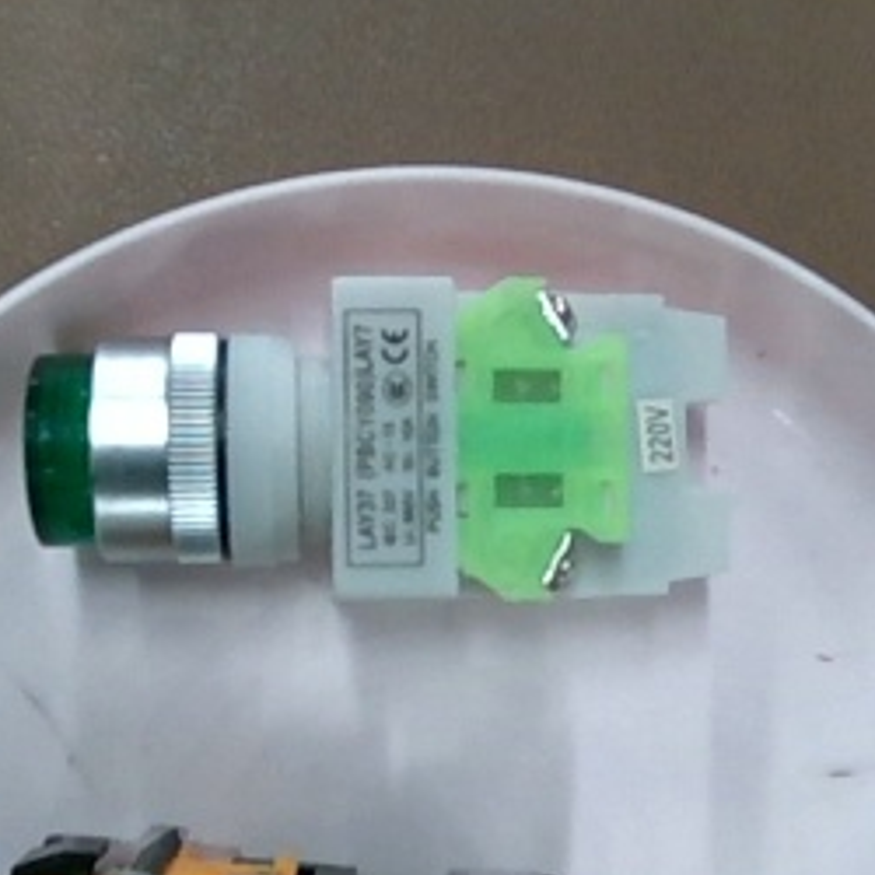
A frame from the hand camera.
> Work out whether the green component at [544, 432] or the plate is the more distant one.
The plate.
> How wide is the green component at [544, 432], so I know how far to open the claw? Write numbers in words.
Two centimetres.
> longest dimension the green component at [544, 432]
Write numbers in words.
Four centimetres.
